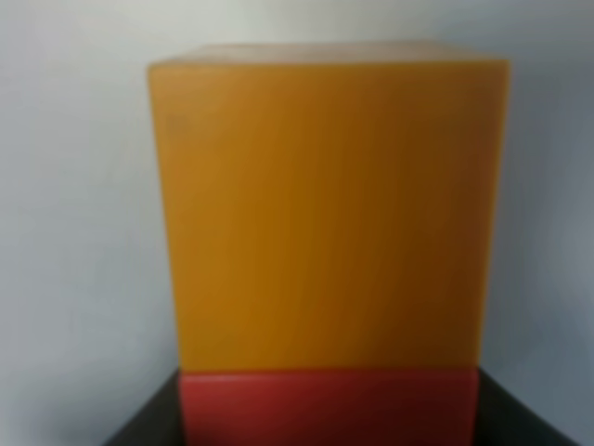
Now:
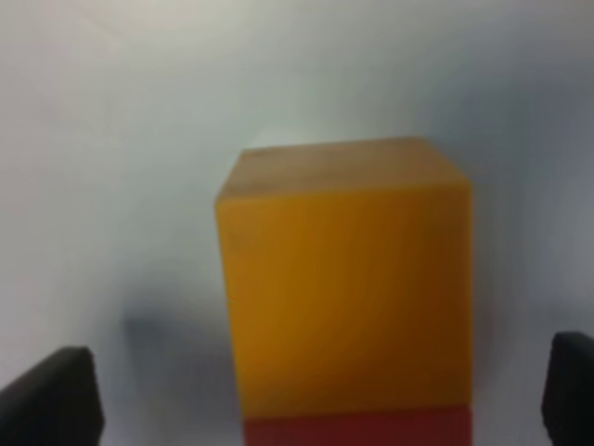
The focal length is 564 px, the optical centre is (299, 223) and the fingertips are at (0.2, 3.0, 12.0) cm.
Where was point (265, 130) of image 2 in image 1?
[236, 30]
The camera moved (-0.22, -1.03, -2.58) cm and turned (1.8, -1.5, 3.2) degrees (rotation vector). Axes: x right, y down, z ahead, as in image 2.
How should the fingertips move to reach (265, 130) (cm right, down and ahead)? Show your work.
In image 1: (236, 30)
Lens distortion: small
With the camera's turn undone = (236, 30) rotated by (-1.8, 1.5, -3.2) degrees = (241, 53)
Shift in y = 53 - 130 = -77 px
Pixels from centre = 53 - 223 = -170 px
Depth = (focal length * move down - pixels from centre * move ahead) / shift = (564 * (-1.03) - (-170) * (-2.58)) / (-77) = (-580.92 - 438.6) / (-77) = -1019.52 / (-77) = 13.2 cm
Right of the camera = (x - centre x) * depth / focal length = (265 - 299) * 13.2 / 564 = -0.8 cm
Down from the camera = (y - centre y) * depth / focal length = (130 - 223) * 13.2 / 564 = -2.2 cm
From the fingertips = (right, down, depth) - fingertips = (-0.8, -2.2, 13.2) - (0.2, 3.0, 12.0) = (-1.0, -5.2, 1.2) cm
Between the fingers? no
